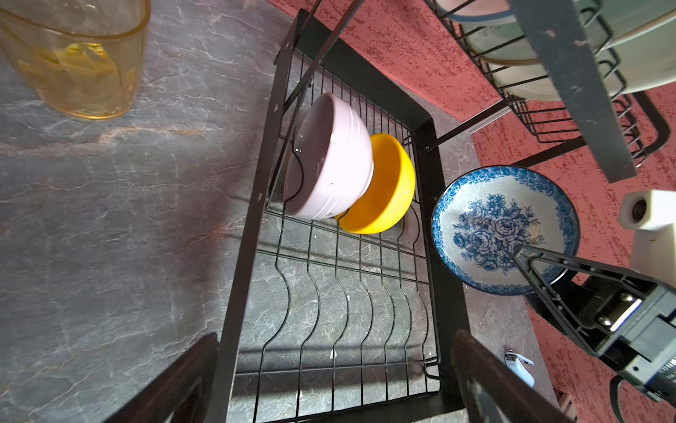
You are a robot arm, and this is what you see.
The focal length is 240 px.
Input: Laying a cloth over one half of the frame, right or left, which half leaves the amber tumbler uncovered?
(a) right
(b) left
Output: (a) right
Input: To make the centring error on the blue-and-white bowl near (501,207) worse, should the camera be rotated right or left?
(a) left
(b) right
Output: (a) left
Input: To back off from the amber tumbler, should the gripper head right or left in the camera's view?
(a) right
(b) left
Output: (a) right
